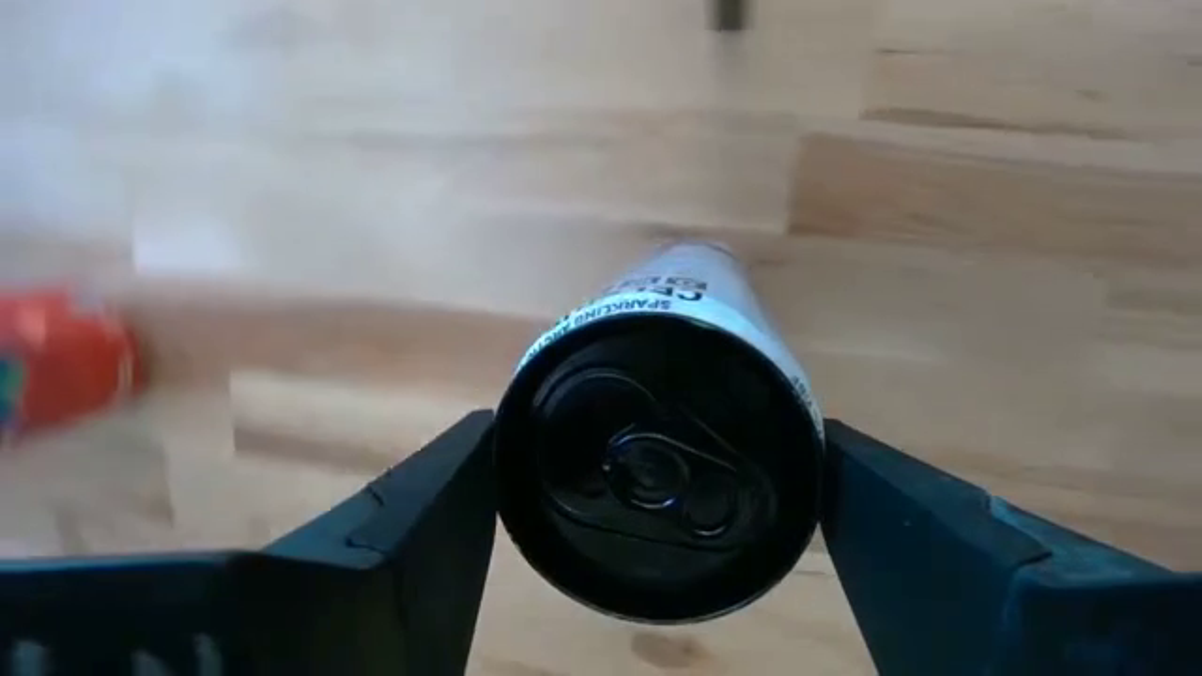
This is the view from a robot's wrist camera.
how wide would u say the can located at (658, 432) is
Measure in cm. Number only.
5.4
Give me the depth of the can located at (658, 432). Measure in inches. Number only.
3.8
